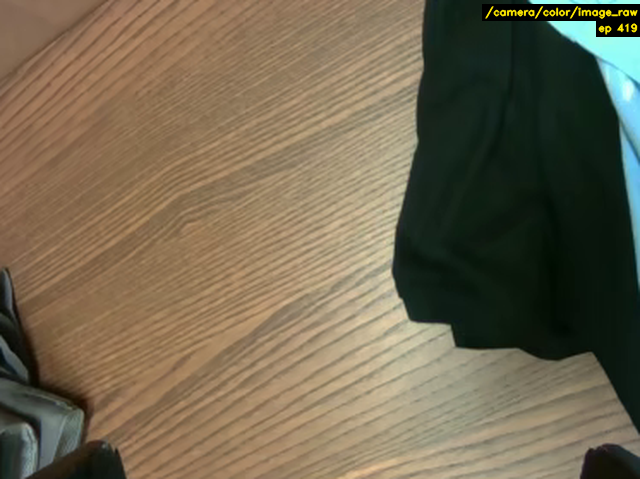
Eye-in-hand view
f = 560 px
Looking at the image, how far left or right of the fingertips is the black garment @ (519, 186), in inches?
3.7 right

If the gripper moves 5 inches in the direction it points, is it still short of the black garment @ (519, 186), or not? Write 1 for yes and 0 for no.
1

